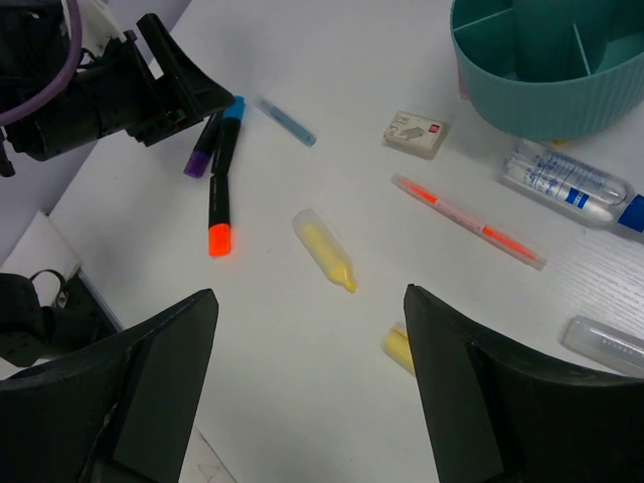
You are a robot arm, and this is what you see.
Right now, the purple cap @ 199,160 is 41 centimetres from the gripper tips.
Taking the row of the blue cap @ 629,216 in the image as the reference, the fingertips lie below it.
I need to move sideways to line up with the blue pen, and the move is 5 centimetres to the left.
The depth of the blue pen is 48 centimetres.
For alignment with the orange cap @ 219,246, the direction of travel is left.
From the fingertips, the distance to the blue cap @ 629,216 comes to 25 centimetres.
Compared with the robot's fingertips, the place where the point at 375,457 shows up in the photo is lower.
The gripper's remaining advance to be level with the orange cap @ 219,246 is 20 centimetres.
